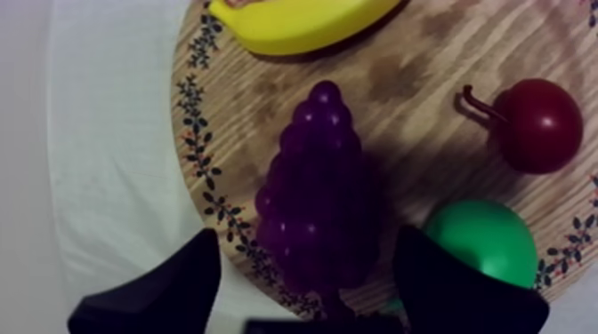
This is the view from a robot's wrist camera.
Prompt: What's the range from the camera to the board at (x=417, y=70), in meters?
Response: Roughly 0.190 meters from the viewpoint.

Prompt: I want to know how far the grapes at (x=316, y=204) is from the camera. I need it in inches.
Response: That's 6.7 inches.

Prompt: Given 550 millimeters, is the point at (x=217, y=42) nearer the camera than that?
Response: Yes

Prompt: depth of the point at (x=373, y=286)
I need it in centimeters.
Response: I'd say 21.6 centimeters.

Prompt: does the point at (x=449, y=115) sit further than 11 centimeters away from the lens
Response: Yes

